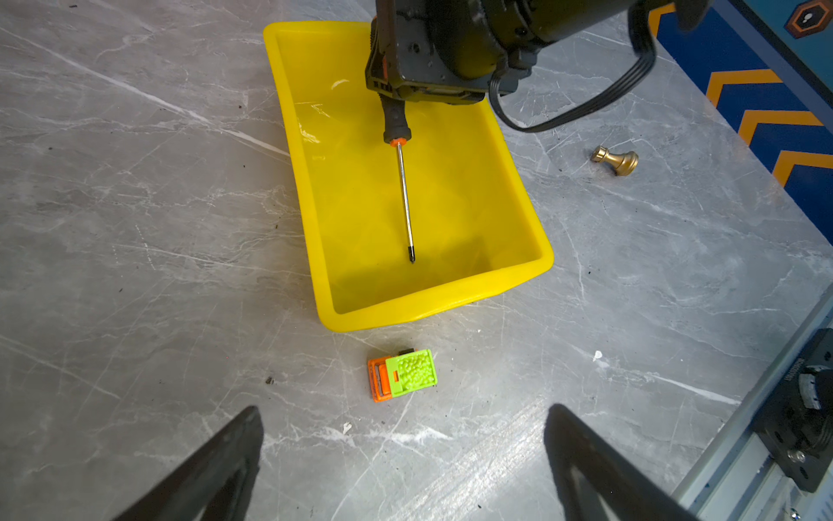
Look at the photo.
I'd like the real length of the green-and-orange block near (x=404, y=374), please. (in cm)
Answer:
5.1 cm
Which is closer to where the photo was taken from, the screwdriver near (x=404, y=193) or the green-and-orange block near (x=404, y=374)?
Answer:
the green-and-orange block
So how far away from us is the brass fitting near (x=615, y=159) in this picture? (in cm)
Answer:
36.8 cm
